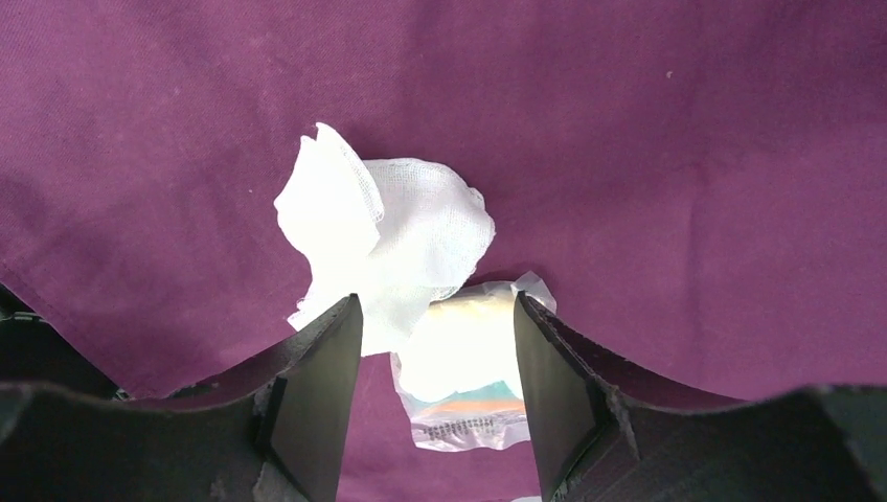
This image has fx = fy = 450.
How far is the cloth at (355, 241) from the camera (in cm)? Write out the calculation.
True size ≈ 7.4 cm
Edge pixels: (279, 212), (463, 283)
Size in pixels = √((463 − 279)² + (283 − 212)²) = 197 px
Depth = focal length × true size / size in pixels = 450 × 7.4 / 197 = 16.9 cm
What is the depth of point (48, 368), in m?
0.195
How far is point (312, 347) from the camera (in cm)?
9.7
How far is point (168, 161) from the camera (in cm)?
17.5
